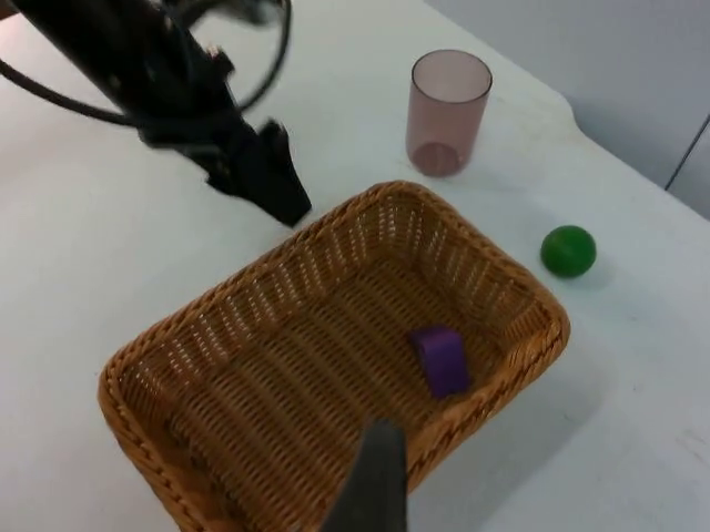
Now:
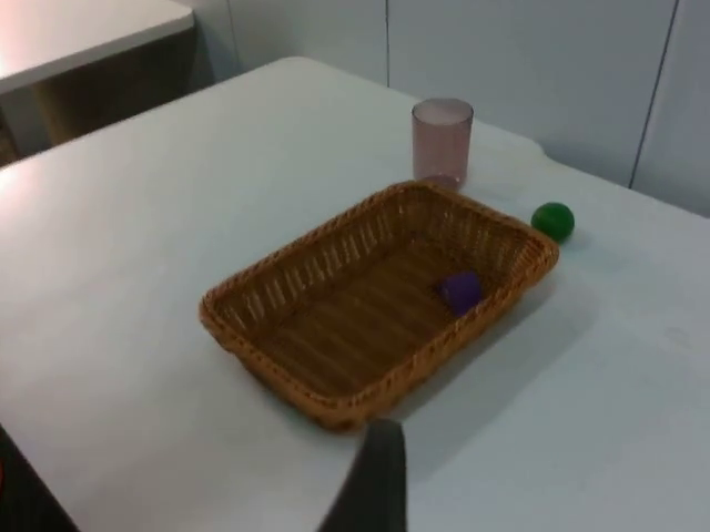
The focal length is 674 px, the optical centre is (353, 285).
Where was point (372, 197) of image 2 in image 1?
[345, 206]
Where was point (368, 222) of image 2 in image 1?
[337, 238]
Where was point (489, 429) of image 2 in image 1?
out of view
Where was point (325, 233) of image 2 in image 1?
[278, 261]
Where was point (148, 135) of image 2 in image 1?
hidden
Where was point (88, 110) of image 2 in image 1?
out of view
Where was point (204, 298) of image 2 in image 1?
[108, 368]
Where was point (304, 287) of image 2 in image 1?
[247, 328]
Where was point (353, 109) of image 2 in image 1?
[343, 15]
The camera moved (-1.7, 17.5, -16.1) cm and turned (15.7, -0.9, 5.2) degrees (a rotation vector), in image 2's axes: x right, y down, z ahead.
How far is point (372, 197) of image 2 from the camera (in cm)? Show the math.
Same point in image 1: (345, 206)
Lens distortion: small
Without the rotation = (345, 206) rotated by (-15.7, 0.9, -5.2) degrees = (357, 392)
Parallax in y = 392 - 197 = 195 px
Pixels from centre = 392 - 285 = 107 px
Depth = (focal length * move down - pixels from centre * move ahead) / parallax = (674 * 17.5 - 107 * (-16.1)) / 195 = (11795 - (-1722.7)) / 195 = 13517.7 / 195 = 69.3 cm
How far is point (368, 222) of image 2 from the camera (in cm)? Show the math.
Same point in image 1: (337, 238)
Lens distortion: small
Without the rotation = (337, 238) rotated by (-15.7, 0.9, -5.2) degrees = (352, 426)
Parallax in y = 426 - 222 = 204 px
Pixels from centre = 426 - 285 = 141 px
Depth = (focal length * move down - pixels from centre * move ahead) / parallax = (674 * 17.5 - 141 * (-16.1)) / 204 = (11795 - (-2270.1)) / 204 = 14065.1 / 204 = 68.9 cm
